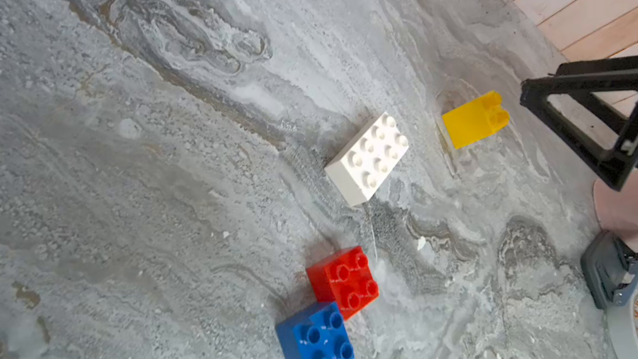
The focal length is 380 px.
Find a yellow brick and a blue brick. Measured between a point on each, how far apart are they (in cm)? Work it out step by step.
Yellow brick: pixel (474, 121), depth ~ 31.7 cm
Blue brick: pixel (314, 344), depth ~ 19.1 cm
Difference across the image ~ 18.5 cm
Depth difference = 31.7 - 19.1 = 12.6 cm
Straight-line distance = sqrt(difference across the image**2 + depth difference**2) = sqrt(18.5**2 + 12.6**2) = 22.4 cm
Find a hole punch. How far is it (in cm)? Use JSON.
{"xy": [614, 270], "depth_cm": 42.8}
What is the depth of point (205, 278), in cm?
19.2
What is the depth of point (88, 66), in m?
0.19
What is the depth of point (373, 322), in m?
0.24
